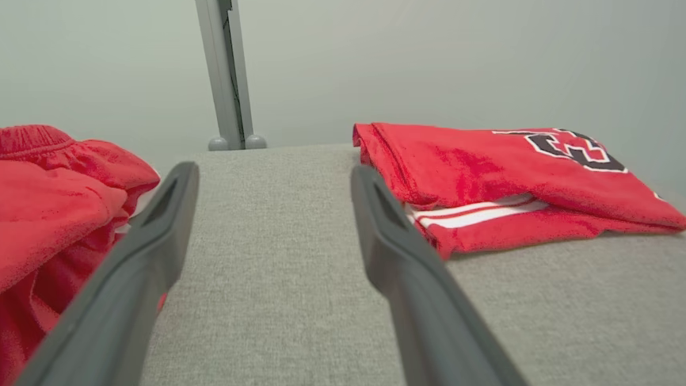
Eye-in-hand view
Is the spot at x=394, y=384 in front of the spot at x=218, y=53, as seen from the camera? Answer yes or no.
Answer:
Yes
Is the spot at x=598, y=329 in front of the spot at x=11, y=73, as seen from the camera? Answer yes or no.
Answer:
Yes
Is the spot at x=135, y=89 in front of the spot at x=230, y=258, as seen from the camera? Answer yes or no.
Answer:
No
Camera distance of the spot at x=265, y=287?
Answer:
240 mm
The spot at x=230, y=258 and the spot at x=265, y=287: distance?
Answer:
36 mm
